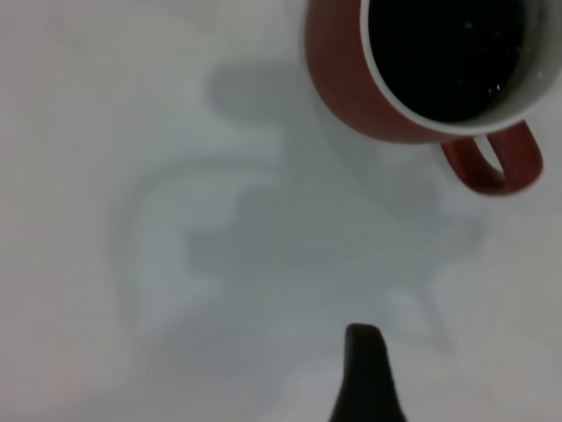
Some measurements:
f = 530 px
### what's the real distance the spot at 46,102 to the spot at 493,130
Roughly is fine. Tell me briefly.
Around 8 inches.

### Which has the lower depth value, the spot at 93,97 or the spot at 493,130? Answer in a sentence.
The spot at 493,130 is nearer the lens.

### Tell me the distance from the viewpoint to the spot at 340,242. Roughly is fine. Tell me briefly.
12 inches.

